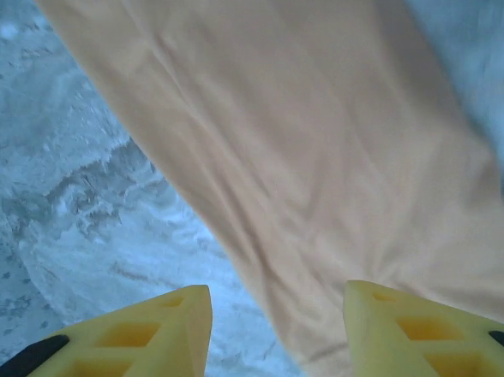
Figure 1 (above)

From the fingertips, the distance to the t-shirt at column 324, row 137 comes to 4.2 in.
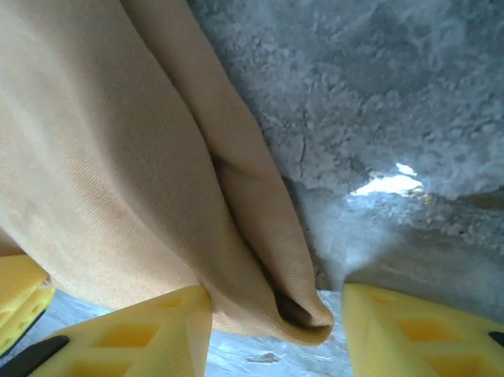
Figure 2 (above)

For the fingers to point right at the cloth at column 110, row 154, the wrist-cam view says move up.
